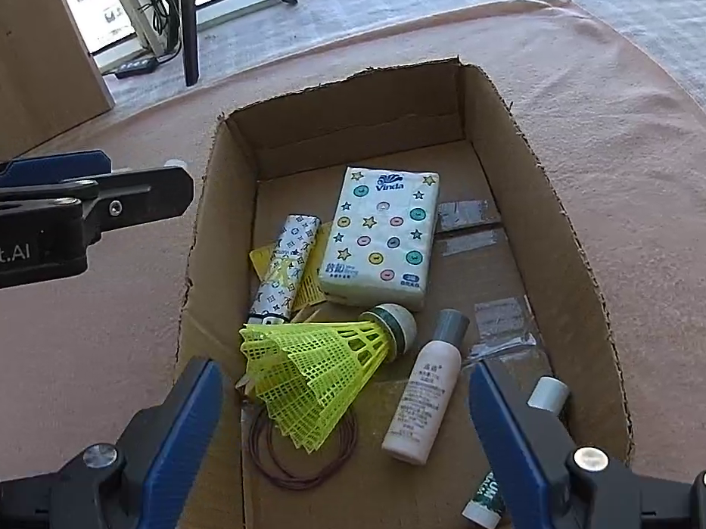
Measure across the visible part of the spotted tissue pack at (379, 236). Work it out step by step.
Real size ≈ 5.3 cm
Edge pixels: (332, 230), (431, 244)
Apparent size = √((431 - 332)² + (244 - 230)²) = 100 px
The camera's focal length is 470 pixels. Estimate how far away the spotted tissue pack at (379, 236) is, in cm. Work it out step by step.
Distance = focal length × real size / apparent size = 470 × 5.3 / 100 = 24.9 cm
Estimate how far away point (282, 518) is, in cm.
18.9
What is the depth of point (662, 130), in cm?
28.5
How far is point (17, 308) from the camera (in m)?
0.326
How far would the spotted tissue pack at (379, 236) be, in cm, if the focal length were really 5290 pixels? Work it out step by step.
Distance = focal length × real size / apparent size = 5290 × 5.3 / 100 = 280.4 cm
